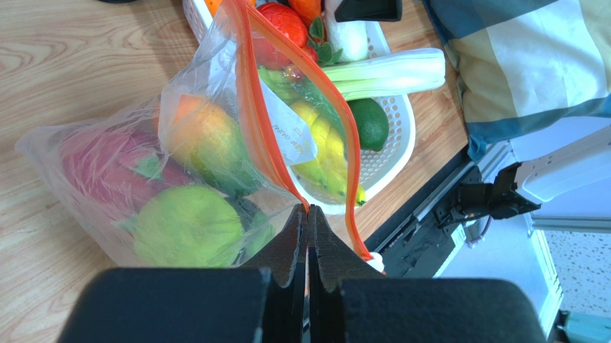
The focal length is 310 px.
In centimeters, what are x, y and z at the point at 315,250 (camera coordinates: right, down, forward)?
(0.2, 2.2, 9.2)

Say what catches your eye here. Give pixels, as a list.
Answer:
- orange zipper (251,121)
- pink dragon fruit (100,165)
- round green fruit (186,225)
- orange-green mango (205,136)

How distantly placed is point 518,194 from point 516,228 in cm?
35.8

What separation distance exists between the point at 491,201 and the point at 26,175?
0.661 meters

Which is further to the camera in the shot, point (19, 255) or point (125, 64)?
point (125, 64)

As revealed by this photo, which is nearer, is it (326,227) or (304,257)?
(304,257)

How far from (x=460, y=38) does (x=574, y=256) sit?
230.7cm

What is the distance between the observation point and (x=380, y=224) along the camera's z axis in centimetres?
52.2

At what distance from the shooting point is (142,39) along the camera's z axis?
13.14 inches

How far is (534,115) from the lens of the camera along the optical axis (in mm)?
614

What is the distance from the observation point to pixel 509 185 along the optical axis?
537 millimetres

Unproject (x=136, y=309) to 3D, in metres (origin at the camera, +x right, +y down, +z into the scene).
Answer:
(-0.018, 0.014, 0.031)

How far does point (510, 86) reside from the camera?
601 mm

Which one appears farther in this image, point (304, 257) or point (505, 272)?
point (505, 272)

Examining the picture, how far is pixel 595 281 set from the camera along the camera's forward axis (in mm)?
2093

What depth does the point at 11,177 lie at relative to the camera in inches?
10.45

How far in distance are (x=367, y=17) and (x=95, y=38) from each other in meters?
0.287

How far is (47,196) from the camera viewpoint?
10.92 inches
